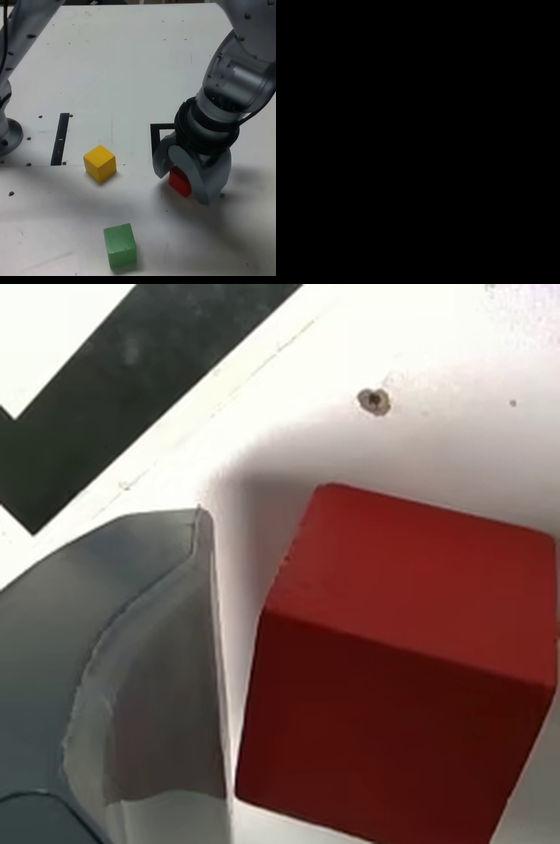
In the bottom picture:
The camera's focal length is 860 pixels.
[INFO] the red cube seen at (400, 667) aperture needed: 40 millimeters
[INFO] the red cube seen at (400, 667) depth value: 115 millimeters
